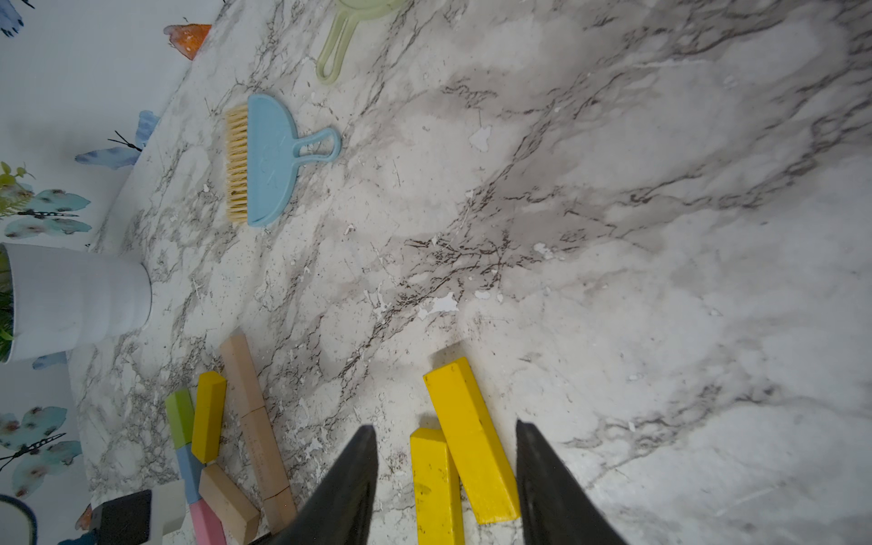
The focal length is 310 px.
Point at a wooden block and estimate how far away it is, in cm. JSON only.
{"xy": [246, 394], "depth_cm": 30.4}
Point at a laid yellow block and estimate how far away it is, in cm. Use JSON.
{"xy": [213, 384], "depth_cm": 33.3}
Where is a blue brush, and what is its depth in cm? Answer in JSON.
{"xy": [265, 146], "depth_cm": 29.8}
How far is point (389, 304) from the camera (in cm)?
23.9
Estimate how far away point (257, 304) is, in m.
0.318
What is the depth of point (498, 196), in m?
0.198
